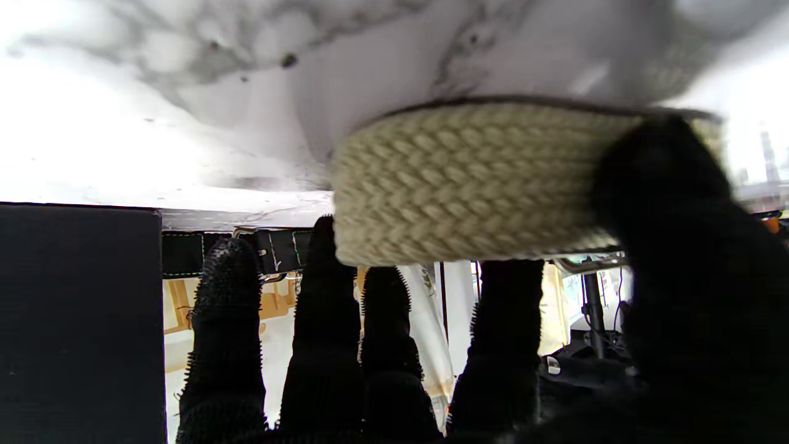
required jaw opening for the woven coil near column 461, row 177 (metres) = 0.033
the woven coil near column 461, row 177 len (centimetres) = 6.0
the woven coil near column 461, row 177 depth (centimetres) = 7.0
